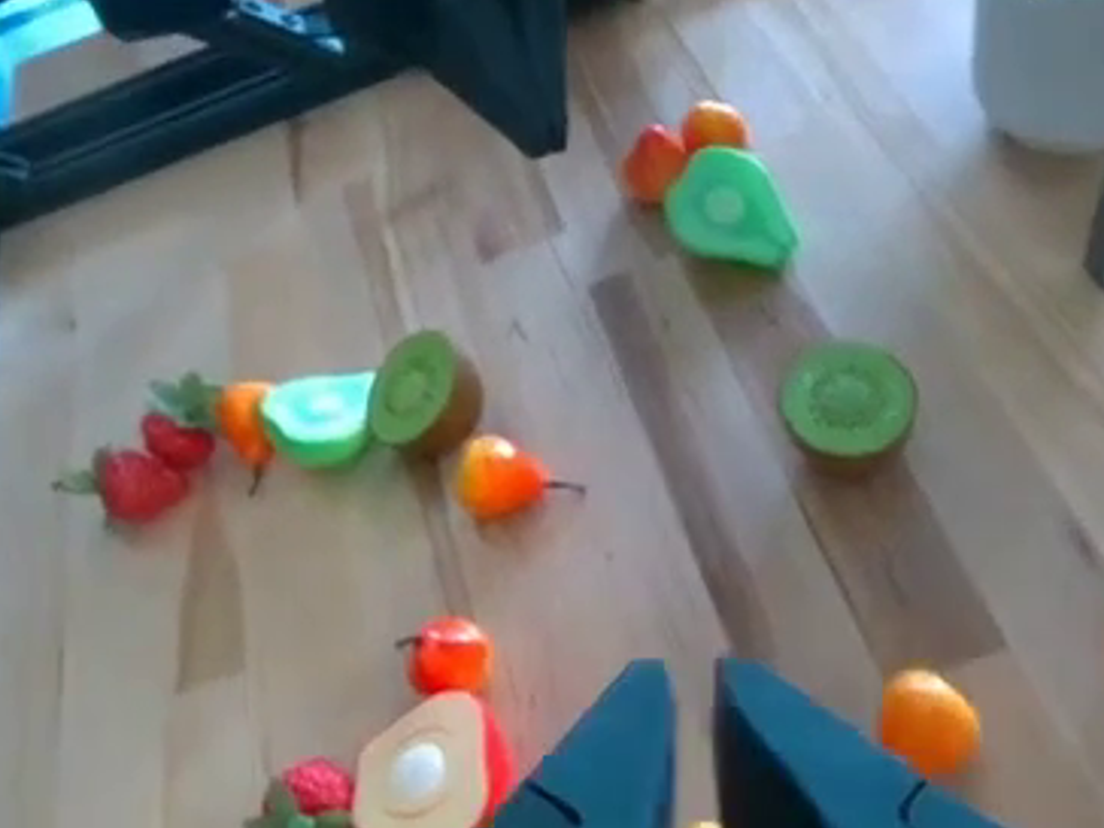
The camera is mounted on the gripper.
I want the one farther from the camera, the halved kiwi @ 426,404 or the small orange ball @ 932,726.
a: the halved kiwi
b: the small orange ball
a
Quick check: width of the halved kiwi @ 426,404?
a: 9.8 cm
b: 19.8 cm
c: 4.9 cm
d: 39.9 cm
c
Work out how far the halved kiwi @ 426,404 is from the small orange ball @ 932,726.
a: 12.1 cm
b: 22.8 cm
b
